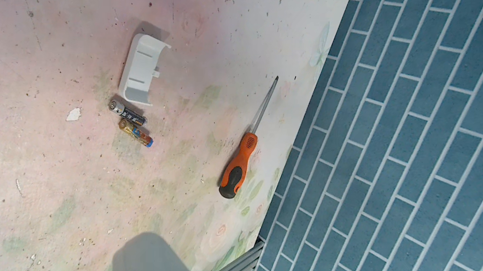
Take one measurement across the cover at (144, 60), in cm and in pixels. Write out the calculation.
Actual size ~ 5.8 cm
Edge pixels: (132, 103), (151, 36)
Apparent size = sqrt((151 - 132)**2 + (103 - 36)**2) = 70 px
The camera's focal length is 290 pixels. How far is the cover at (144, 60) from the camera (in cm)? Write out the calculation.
Depth = focal length * actual size / apparent size = 290 * 5.8 / 70 = 24.0 cm
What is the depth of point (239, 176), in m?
0.443
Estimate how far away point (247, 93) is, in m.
0.427
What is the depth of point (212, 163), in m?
0.424
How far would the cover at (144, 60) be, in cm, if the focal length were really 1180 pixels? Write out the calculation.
Depth = focal length * actual size / apparent size = 1180 * 5.8 / 70 = 97.8 cm
